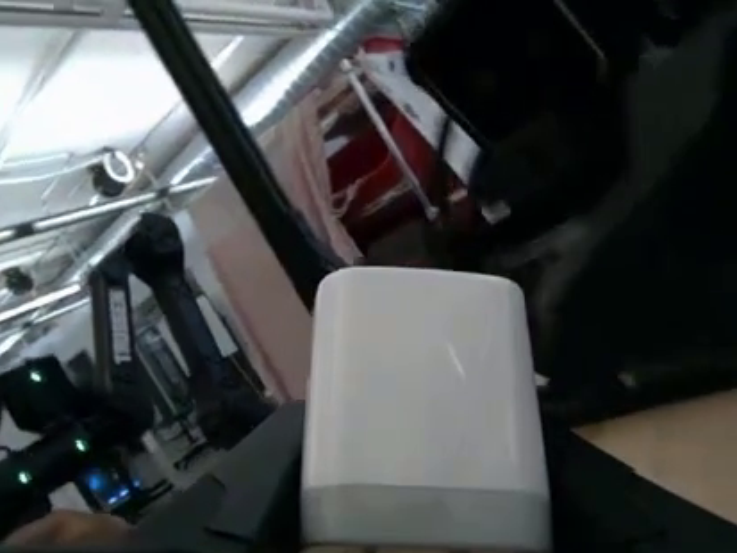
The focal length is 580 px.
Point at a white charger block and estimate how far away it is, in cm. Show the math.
Location: (423, 493)
Opposite edges: (307, 420), (539, 420)
Size in pixels = 539 − 307 = 232 px
Real size ≈ 3.0 cm
Depth = focal length × real size ÷ size in pixels = 580 × 3.0 ÷ 232 = 7.5 cm
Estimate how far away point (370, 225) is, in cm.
231.8
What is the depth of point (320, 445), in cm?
7.5
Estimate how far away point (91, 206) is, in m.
4.716
